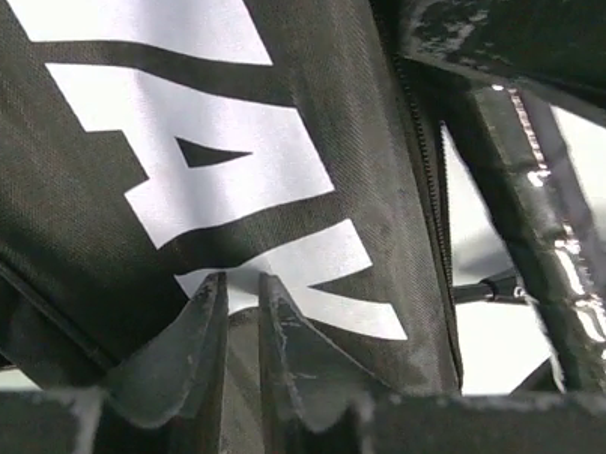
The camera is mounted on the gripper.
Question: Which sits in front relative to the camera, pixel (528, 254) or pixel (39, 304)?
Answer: pixel (39, 304)

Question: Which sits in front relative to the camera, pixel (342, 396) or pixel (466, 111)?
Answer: pixel (342, 396)

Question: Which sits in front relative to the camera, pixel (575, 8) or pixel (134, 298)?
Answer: pixel (575, 8)

